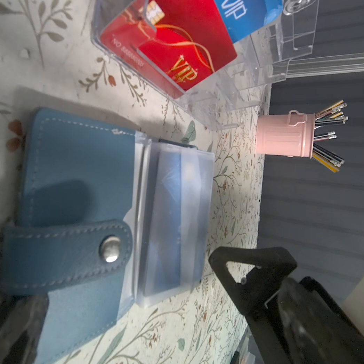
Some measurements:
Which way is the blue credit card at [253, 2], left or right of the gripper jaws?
right
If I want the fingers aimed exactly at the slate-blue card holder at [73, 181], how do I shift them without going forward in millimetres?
left by 36; up by 36
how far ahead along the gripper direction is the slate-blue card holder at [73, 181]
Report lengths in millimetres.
23
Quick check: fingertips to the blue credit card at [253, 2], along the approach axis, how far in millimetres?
103
